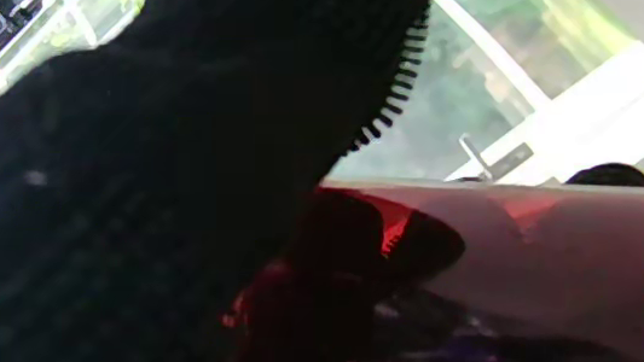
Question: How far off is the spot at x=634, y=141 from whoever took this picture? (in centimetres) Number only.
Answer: 53

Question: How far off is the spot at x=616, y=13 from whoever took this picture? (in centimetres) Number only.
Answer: 56

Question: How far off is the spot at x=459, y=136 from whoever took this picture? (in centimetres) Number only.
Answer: 61

